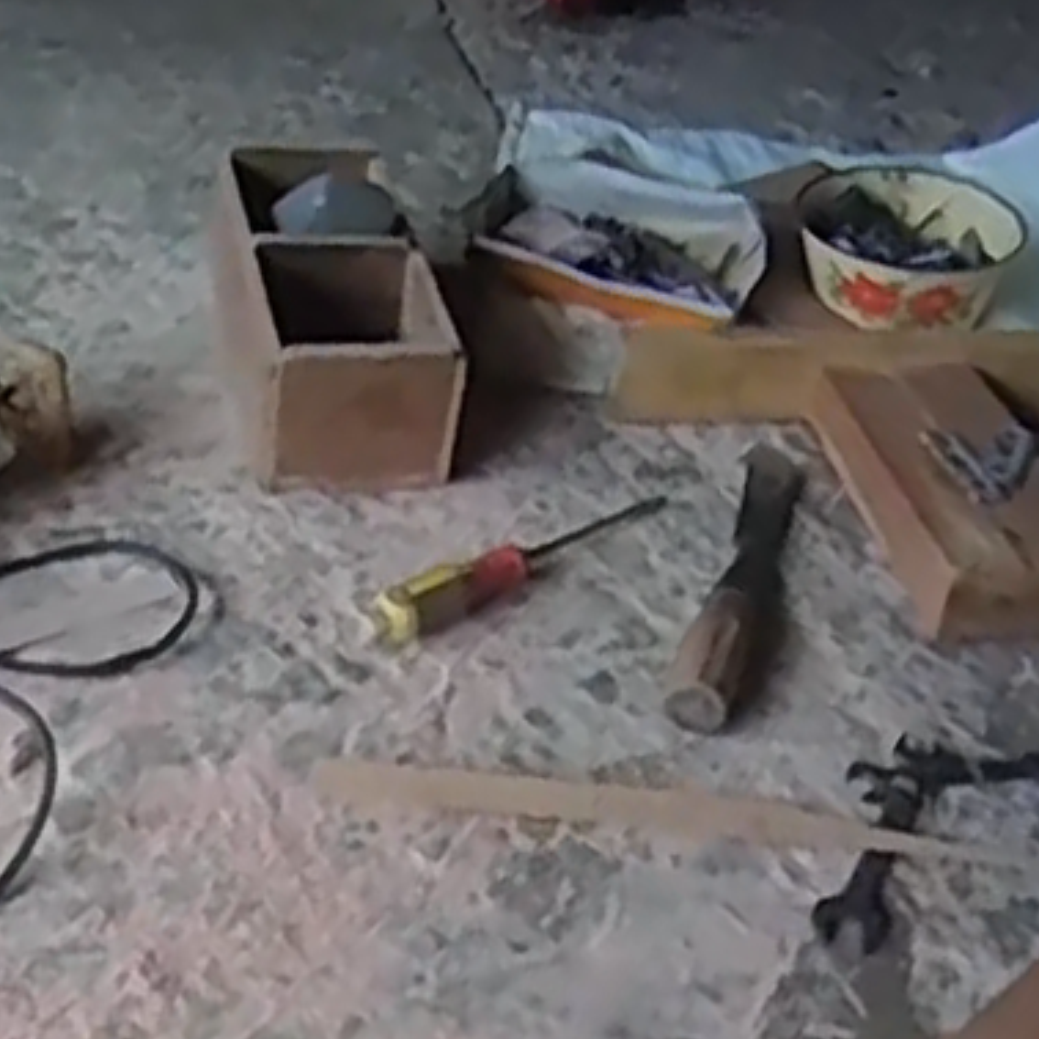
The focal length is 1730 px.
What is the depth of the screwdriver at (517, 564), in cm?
107.5
